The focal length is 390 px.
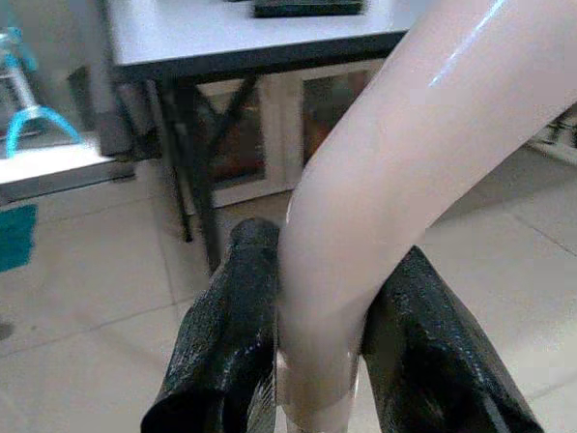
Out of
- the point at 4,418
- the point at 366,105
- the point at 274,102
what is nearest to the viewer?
the point at 366,105

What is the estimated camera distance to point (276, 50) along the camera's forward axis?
1.344ft

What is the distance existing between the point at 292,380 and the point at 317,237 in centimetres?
3.6

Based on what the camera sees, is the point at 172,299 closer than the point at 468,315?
No

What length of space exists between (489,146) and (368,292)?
3.0 centimetres

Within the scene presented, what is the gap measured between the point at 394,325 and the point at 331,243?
16 mm

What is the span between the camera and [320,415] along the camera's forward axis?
9.0 centimetres

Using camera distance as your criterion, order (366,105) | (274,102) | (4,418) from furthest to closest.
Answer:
(274,102) > (4,418) > (366,105)

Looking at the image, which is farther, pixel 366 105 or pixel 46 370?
pixel 46 370

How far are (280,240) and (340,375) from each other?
3.2 cm

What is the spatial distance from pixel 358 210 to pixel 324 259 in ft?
0.033

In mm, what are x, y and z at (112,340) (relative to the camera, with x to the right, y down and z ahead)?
(-412, 290, 919)

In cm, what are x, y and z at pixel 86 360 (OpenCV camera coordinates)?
(-45.6, 32.6, 88.7)

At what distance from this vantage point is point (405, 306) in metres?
0.062

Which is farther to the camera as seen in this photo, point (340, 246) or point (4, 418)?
point (4, 418)

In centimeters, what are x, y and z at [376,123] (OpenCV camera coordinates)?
(1.3, -1.4, 5.8)

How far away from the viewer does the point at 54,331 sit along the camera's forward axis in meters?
0.940

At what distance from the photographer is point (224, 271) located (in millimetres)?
68

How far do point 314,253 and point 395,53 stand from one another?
0.034 m

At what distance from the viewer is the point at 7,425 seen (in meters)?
0.813

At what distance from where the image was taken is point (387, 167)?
5.7 cm

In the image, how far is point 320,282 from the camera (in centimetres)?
6.5

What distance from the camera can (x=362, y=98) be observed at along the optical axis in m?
0.064
